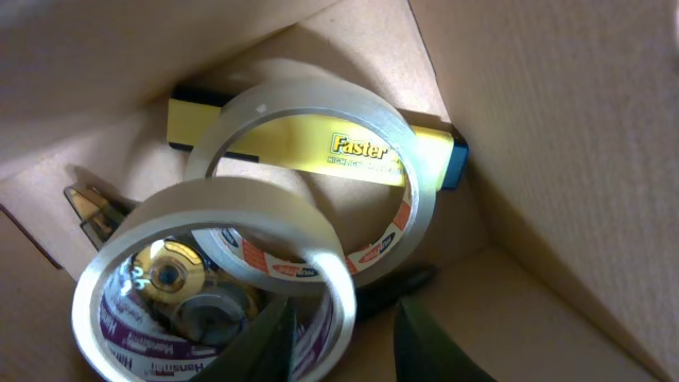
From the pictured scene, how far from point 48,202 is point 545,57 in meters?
0.179

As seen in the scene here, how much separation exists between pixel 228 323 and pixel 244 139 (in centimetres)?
7.4

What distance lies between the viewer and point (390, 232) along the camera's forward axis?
145 mm

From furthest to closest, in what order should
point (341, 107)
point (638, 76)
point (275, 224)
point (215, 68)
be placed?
point (215, 68), point (341, 107), point (275, 224), point (638, 76)

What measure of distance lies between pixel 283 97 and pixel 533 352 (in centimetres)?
11.5

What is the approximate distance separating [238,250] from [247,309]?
0.082ft

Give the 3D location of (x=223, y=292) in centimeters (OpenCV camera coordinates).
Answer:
(-4.7, 4.0, 13.6)

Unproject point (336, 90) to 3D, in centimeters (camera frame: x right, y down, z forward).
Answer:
(-0.2, -3.2, 10.9)

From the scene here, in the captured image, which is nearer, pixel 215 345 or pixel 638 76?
pixel 638 76

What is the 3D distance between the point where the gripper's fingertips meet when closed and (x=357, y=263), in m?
0.054

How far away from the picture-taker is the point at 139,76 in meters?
0.095

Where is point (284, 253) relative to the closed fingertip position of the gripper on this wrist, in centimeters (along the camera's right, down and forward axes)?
(-2.4, -0.7, 5.5)

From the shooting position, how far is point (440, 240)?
6.36 inches

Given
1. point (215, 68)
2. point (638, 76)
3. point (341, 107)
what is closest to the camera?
point (638, 76)

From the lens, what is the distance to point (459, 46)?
0.107m

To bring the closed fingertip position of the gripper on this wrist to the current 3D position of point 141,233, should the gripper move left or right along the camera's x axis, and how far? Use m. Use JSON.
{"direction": "left", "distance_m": 0.047}

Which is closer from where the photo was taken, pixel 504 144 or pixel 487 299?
pixel 504 144

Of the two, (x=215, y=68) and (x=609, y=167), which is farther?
(x=215, y=68)

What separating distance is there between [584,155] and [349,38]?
0.295 ft

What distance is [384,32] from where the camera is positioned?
5.18 inches

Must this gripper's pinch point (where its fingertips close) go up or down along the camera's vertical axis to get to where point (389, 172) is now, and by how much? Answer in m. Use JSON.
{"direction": "up", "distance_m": 0.041}

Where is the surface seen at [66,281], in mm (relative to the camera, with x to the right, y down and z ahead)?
(-123, 40, 151)

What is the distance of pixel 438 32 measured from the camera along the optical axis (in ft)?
0.382

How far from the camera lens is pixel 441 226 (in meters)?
0.159

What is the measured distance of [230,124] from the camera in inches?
4.44

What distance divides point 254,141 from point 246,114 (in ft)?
0.054

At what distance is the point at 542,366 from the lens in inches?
4.19
